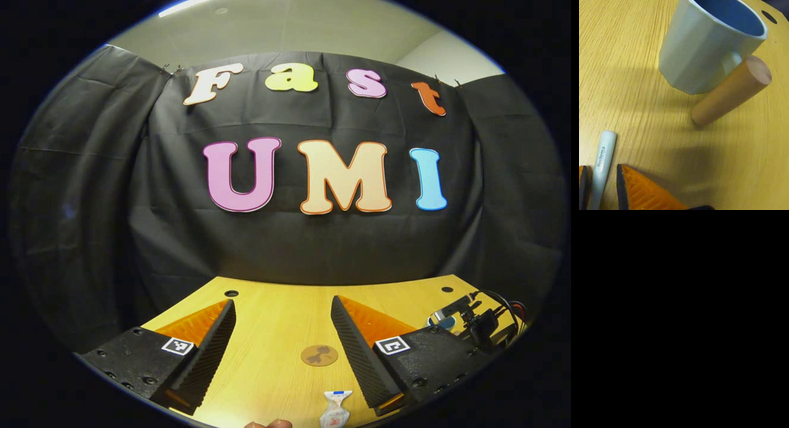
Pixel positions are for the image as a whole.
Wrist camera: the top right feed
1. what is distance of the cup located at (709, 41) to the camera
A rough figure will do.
5 inches
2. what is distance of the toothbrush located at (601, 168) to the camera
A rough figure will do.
5 inches
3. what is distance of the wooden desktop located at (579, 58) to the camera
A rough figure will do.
6 inches
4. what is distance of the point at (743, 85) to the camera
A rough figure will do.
4 inches
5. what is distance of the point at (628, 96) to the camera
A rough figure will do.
7 inches
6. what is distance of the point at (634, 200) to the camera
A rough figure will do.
4 inches
